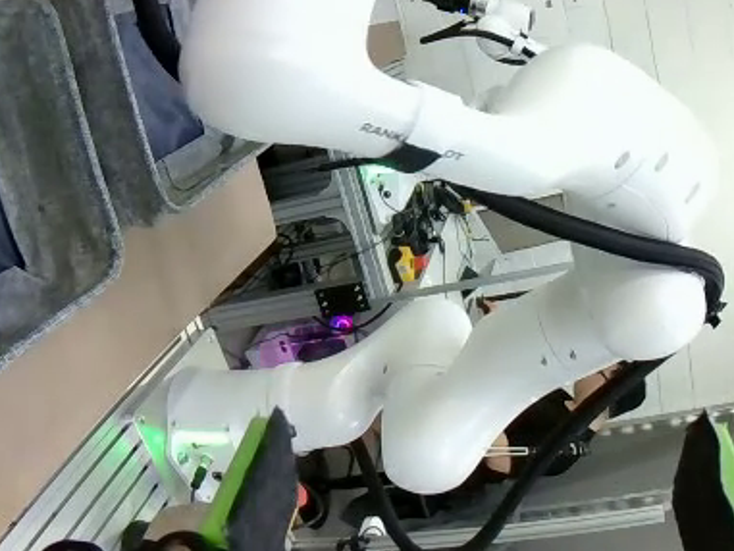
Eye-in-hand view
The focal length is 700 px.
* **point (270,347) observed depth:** 2707 millimetres
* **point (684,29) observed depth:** 2929 millimetres
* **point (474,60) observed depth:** 3051 millimetres
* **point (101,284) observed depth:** 484 millimetres
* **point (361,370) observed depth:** 844 millimetres
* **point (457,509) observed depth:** 2700 millimetres
